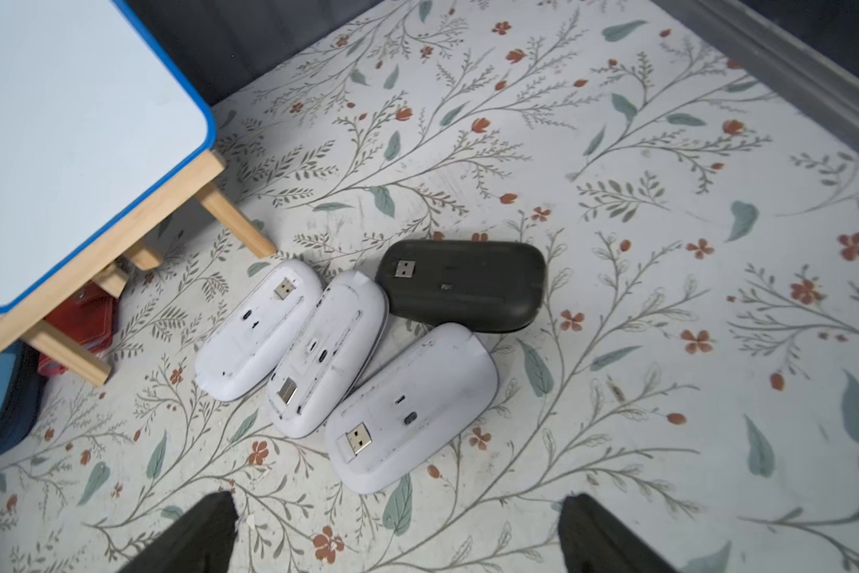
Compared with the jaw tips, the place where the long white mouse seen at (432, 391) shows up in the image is higher.
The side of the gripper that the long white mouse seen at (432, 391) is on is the right.
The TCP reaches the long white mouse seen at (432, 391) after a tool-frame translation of 17 mm to the right, 42 mm down and 101 mm forward.
